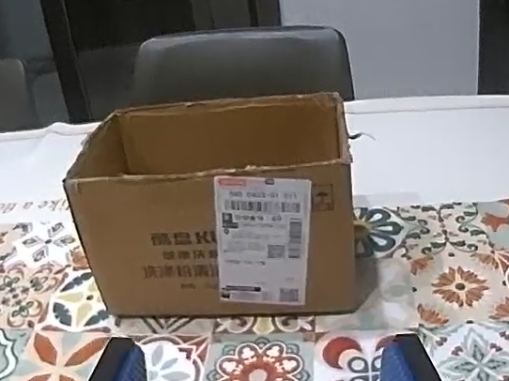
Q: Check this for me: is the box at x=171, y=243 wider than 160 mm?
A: yep
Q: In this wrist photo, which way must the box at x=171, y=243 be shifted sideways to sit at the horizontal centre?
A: right
